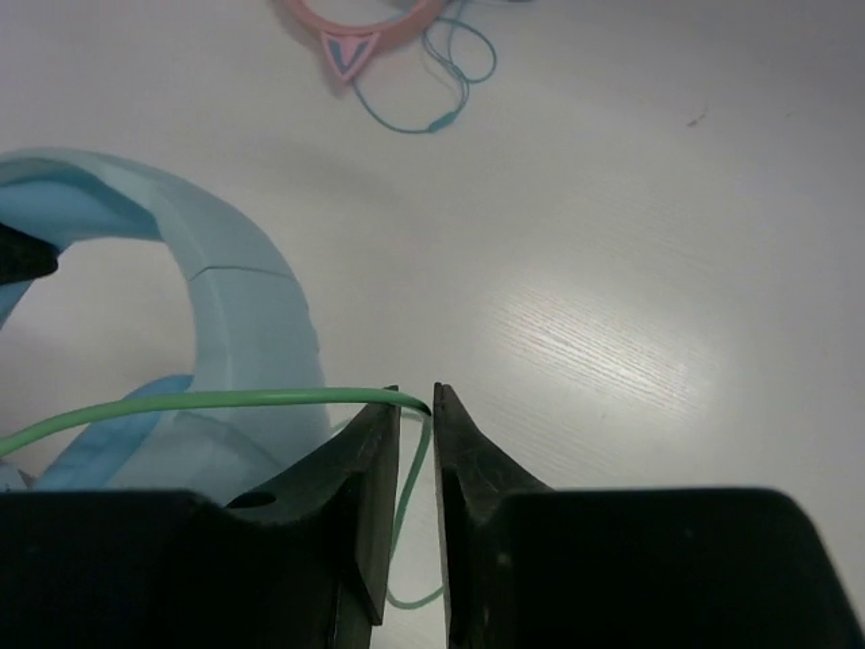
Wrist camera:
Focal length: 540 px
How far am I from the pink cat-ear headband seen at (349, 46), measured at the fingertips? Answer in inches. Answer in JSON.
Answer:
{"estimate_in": 15.7}
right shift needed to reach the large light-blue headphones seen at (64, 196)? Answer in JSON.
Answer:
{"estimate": false}
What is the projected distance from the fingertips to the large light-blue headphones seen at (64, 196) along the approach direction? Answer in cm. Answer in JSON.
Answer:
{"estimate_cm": 6.3}
